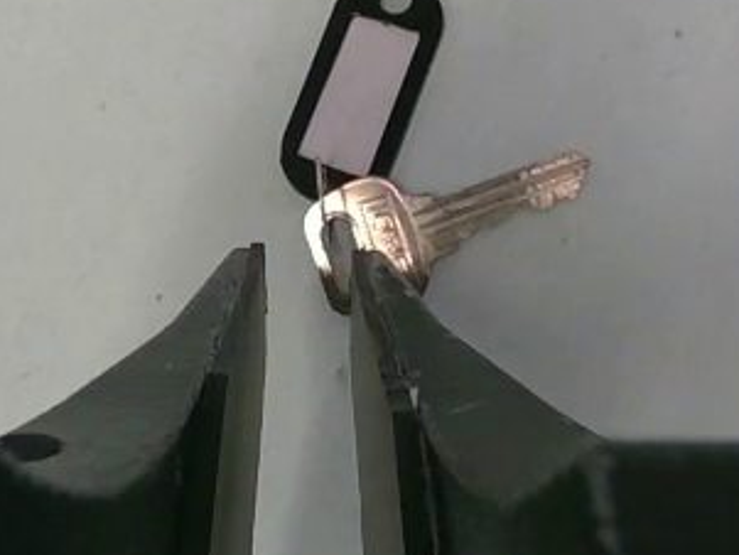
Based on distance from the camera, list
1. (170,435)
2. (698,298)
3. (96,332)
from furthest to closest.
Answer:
(96,332)
(698,298)
(170,435)

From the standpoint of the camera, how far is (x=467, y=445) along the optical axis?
0.079 m

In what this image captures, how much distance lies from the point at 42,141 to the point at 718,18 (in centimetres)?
13.8

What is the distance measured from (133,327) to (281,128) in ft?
0.162

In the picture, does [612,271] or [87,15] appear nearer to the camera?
[612,271]

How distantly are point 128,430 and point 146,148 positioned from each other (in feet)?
0.404

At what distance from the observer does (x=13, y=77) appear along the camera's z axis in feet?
0.669

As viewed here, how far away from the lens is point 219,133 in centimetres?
19.3

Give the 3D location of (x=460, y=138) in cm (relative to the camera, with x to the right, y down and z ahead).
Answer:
(1.7, -2.7, 18.4)

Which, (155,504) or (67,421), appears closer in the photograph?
(155,504)

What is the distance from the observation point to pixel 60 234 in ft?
0.646

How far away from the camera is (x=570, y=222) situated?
0.178 m

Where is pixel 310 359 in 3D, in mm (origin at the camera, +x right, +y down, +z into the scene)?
(-11, 15, 184)

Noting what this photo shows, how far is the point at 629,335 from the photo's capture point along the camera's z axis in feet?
0.569

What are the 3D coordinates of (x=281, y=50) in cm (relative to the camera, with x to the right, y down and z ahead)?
(-1.8, -4.7, 19.3)

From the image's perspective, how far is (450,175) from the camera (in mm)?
183

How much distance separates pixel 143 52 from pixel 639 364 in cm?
11.7

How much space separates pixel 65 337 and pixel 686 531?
175 mm

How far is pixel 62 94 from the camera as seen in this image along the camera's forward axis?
7.92 inches

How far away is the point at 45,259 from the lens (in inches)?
7.75

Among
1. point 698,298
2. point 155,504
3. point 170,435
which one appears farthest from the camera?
point 698,298

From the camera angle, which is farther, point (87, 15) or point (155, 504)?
point (87, 15)

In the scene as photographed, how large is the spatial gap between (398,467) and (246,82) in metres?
0.131
